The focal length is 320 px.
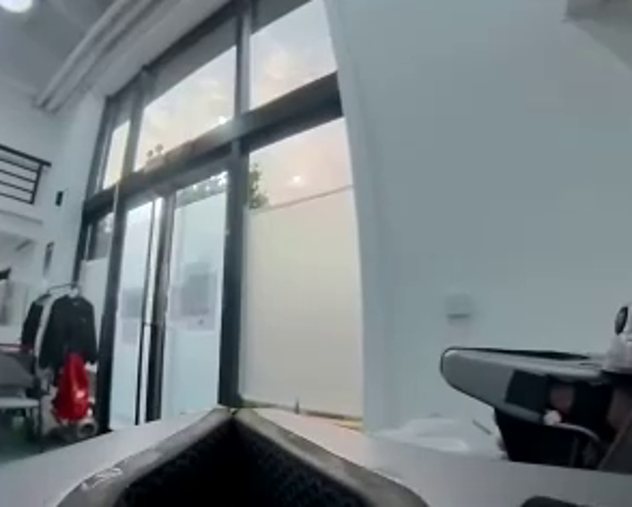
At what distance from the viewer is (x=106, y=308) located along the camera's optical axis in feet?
8.873

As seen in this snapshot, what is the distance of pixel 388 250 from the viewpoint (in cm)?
139.3

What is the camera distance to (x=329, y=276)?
1841mm

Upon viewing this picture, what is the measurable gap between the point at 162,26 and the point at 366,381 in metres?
4.131

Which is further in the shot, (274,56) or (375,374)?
(274,56)

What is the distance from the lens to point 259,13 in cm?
274.3

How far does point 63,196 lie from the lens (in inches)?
129.03

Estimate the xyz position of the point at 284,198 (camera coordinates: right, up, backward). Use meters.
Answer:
(-0.195, 0.358, -2.102)

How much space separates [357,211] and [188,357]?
5.305ft

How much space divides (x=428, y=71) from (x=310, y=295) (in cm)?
129.8

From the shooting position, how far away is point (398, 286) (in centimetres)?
134.5

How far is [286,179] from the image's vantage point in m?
2.123

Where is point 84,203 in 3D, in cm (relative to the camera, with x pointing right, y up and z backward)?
(-296.6, 66.7, -348.8)

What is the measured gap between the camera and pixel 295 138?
7.096 ft

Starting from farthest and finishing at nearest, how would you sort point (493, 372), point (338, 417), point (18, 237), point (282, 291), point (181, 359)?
1. point (18, 237)
2. point (181, 359)
3. point (282, 291)
4. point (338, 417)
5. point (493, 372)

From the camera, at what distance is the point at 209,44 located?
9.748 ft

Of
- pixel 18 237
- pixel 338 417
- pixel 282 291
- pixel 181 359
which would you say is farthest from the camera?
pixel 18 237

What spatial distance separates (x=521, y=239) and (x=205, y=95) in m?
2.793

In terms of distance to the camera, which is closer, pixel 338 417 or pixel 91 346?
pixel 338 417

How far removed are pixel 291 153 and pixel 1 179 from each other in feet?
15.094

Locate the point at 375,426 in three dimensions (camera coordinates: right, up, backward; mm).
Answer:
(254, -675, -1235)

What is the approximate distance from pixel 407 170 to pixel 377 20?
94.5 centimetres

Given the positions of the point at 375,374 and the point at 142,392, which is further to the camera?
the point at 142,392
